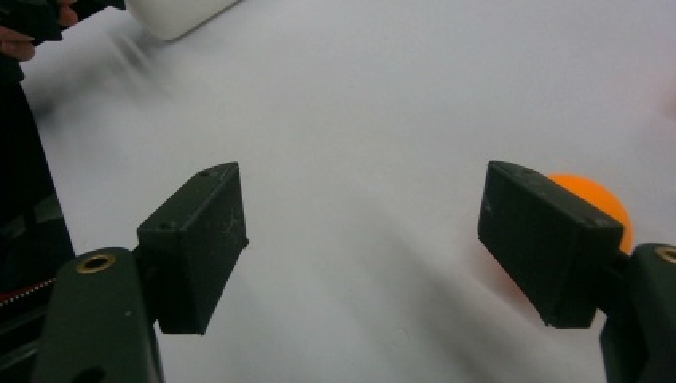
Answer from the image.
point <32, 48> range from camera: 29 centimeters
point <82, 58> depth from viewpoint: 39 centimeters
point <437, 366> vs point <147, 64> closest: point <437, 366>
point <370, 21> distance from viewpoint: 27 centimeters
direct distance point <614, 138>–point <147, 64>: 37 centimeters
point <614, 138> depth from viewpoint: 15 centimeters
point <664, 157> depth value: 14 centimeters
